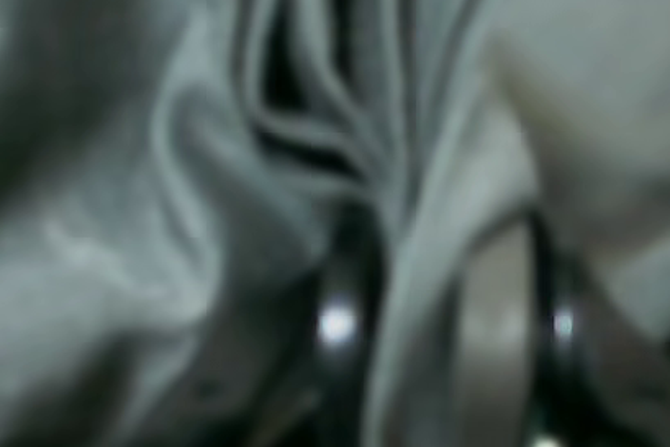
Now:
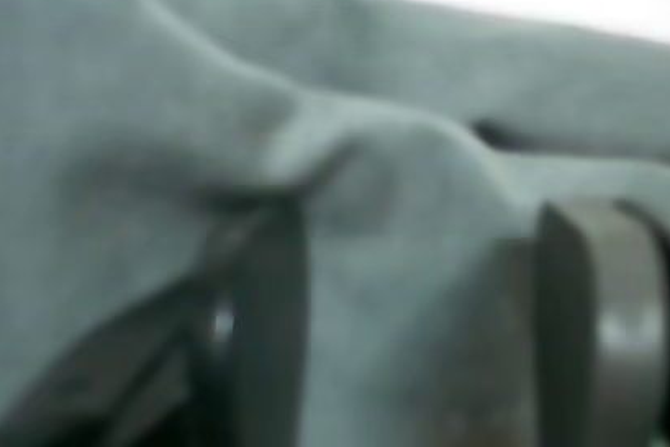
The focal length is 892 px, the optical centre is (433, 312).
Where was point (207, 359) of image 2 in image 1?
moved
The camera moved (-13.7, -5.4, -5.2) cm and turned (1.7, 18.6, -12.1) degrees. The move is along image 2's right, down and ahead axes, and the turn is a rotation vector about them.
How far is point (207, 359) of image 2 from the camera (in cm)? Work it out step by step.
In image 1: it moved, so can't triangulate
Depth by eye ≈ 9.1 cm
